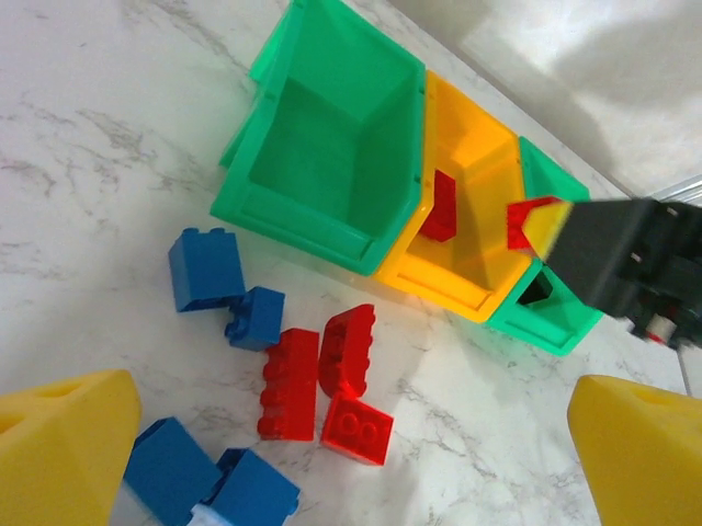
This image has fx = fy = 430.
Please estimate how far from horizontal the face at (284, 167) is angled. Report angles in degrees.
1
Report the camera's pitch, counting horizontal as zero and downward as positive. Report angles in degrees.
49
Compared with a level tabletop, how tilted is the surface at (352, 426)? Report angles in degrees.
4
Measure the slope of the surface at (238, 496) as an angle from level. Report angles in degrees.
1
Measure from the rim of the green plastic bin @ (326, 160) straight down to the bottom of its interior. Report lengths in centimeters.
7.7
